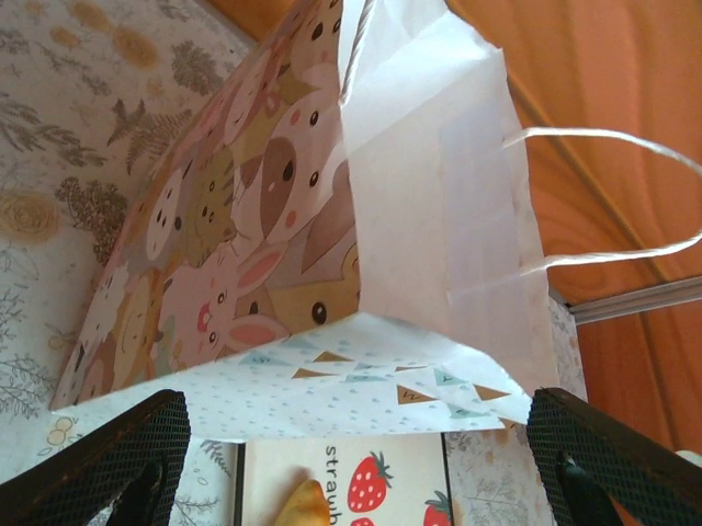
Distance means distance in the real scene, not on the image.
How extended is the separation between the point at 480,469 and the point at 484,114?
477mm

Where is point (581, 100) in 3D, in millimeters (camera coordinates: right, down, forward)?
(308, -216, 567)

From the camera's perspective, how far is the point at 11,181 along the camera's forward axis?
288 millimetres

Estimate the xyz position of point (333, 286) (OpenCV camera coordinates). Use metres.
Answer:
(-0.004, 0.006, 0.100)

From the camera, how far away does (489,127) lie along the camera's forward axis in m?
0.236

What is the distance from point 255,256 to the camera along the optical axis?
0.416ft

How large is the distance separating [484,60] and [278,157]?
168 millimetres

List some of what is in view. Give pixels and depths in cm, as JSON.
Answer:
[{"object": "strawberry tray", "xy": [372, 481], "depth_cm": 41.8}, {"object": "paper bag", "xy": [417, 164], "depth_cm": 26.7}]

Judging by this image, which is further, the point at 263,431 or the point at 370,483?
the point at 370,483

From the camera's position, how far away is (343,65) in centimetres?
12.2

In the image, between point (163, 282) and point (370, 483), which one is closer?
point (163, 282)

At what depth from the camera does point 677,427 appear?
2.564 feet

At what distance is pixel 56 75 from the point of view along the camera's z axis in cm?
33.0

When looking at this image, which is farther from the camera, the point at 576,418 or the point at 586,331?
the point at 586,331

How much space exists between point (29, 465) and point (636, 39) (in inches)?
27.06

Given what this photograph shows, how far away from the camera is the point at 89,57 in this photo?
35.4 cm

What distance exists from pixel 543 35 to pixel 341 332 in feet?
1.769

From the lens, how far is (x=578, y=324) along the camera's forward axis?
1.001 m
